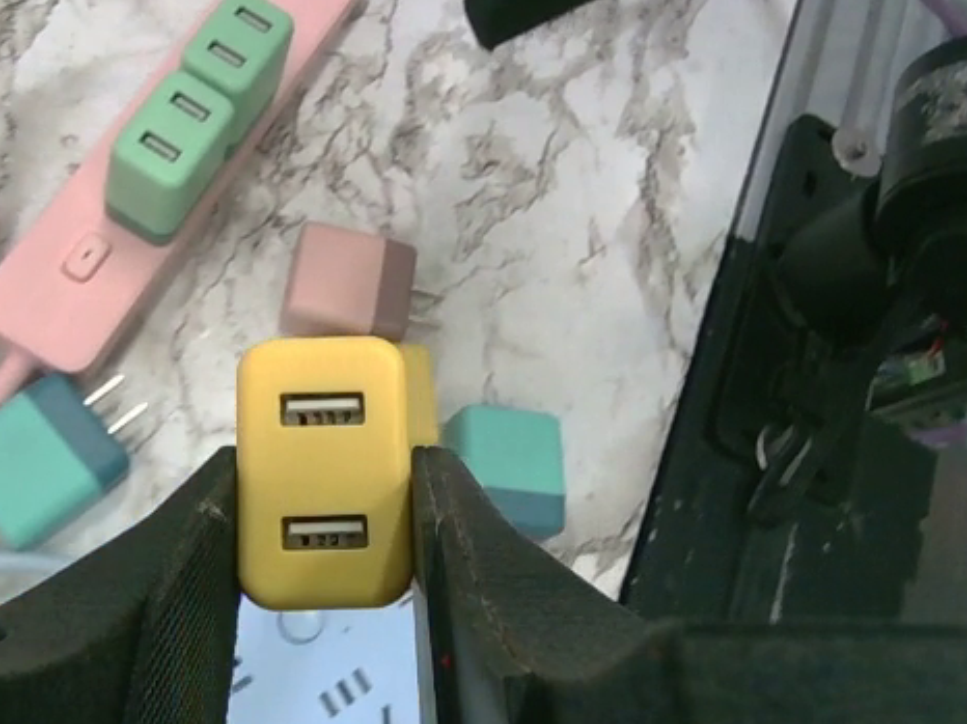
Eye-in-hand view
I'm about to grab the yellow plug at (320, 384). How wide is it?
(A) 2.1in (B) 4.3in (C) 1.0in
(C) 1.0in
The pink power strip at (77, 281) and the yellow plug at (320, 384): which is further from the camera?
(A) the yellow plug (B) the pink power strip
(B) the pink power strip
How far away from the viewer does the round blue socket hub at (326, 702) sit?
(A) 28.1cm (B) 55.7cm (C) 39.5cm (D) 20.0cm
(A) 28.1cm
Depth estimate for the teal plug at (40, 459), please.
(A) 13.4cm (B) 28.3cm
(B) 28.3cm
